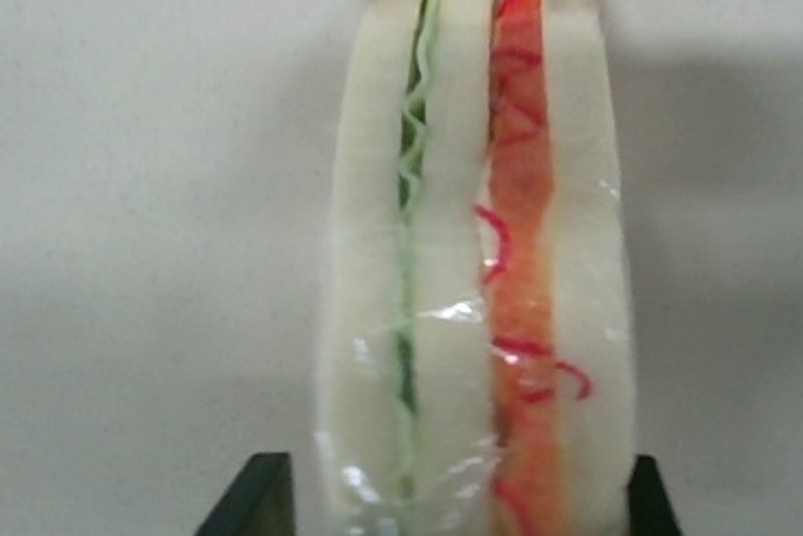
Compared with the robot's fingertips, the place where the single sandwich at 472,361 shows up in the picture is higher.
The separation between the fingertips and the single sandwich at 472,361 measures 5.2 centimetres.
